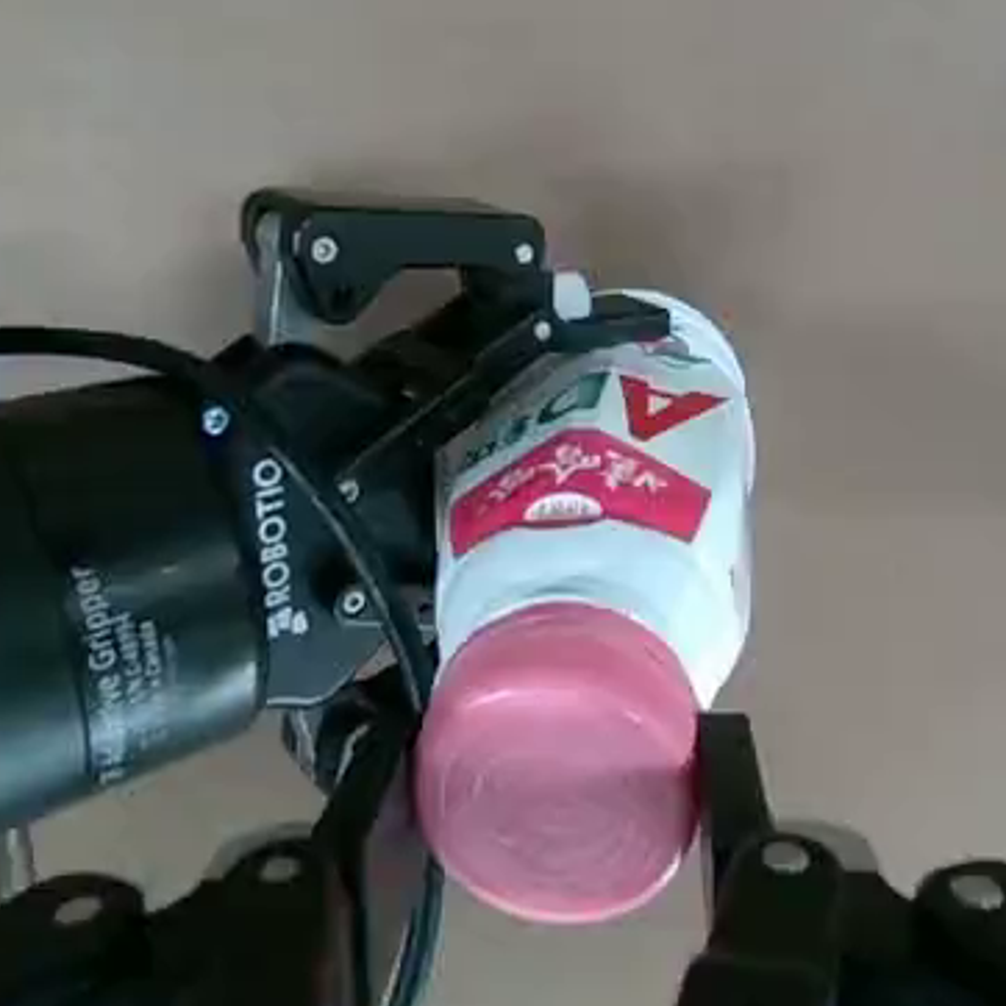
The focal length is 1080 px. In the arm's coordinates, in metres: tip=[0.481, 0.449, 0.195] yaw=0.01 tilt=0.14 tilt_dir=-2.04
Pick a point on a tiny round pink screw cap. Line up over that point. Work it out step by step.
Tiny round pink screw cap: pixel (551, 757)
Where the gripper would land: (567, 756)
Gap right in the image ≈ -0.001 m
Gap up in the image ≈ 0.008 m
Image right, in the arm's axes = (cos(yaw), sin(yaw)) = (cos(0.01), sin(0.01)) = (1.000, 0.010)
Image up, in the arm's axes = (-sin(yaw), cos(yaw)) = (-0.010, 1.000)
Move = gap right × image right + gap up × image up = -0.001 × (1.000, 0.010) + 0.008 × (-0.010, 1.000) = (-0.001, 0.008) m
New position = tip + move = (0.481, 0.449) + (-0.001, 0.008) = (0.480, 0.457) m
Length of the move = √((-0.001)² + 0.008²) = 0.008 m
Already lined up (within 0.02 m)? 0.008 < 0.02, so yes
